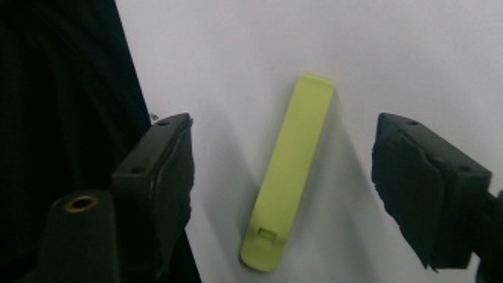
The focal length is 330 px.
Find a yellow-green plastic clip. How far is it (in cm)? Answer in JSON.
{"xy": [290, 169], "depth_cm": 11.1}
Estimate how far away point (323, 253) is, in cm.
11.2
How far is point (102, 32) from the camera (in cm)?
21.7
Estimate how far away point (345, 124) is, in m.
0.118
